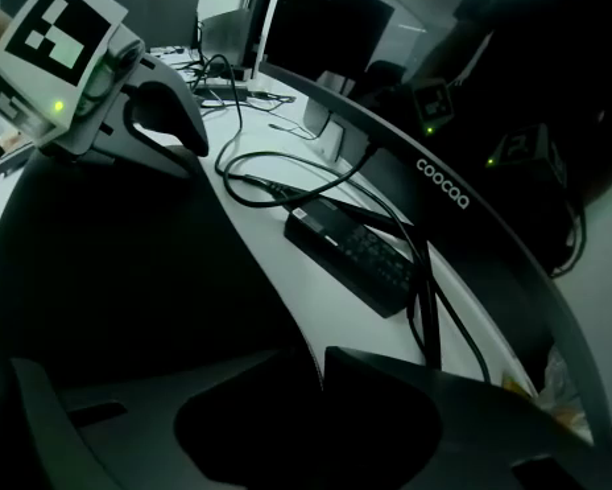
Q1. Compute the depth of the power brick near <352, 248> in camera coordinates.
A1. 16.4 centimetres

Q2. I want to know how far the power brick near <352, 248> is from the point at <317, 285>.
A2. 4.4 centimetres

Q3. Do you think the point at <368, 115> or the point at <379, 209> is closer to the camera?
A3. the point at <368, 115>

Q4. Tell me if the point at <395, 189> is nearer to the camera than 10 centimetres.
A4. no

Q5. Are the camera and the point at <259, 184> separated by more than 9 centimetres?
A5. yes

